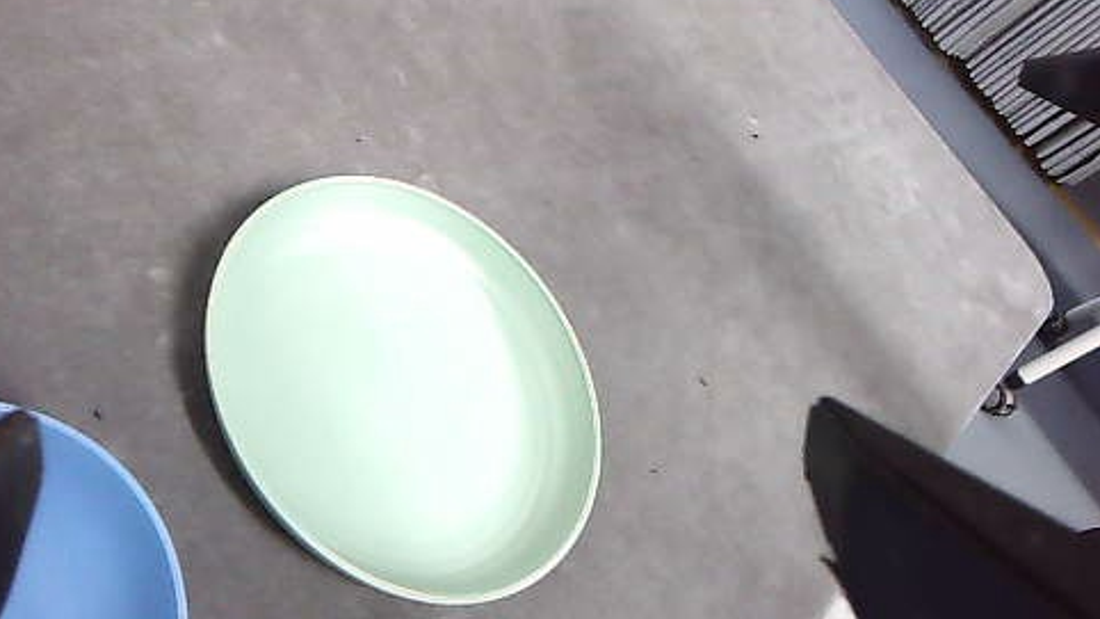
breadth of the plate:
20 centimetres
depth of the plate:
47 centimetres
